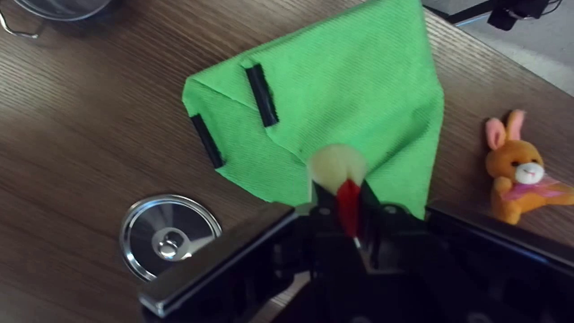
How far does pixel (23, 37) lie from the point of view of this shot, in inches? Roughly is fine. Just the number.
11
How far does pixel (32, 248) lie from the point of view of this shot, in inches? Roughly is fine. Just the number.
13
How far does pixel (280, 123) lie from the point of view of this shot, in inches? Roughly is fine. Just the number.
11
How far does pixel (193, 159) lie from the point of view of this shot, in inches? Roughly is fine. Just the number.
11
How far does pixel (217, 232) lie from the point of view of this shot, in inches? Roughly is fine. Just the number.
12
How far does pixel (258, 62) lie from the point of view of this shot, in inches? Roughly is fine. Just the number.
10
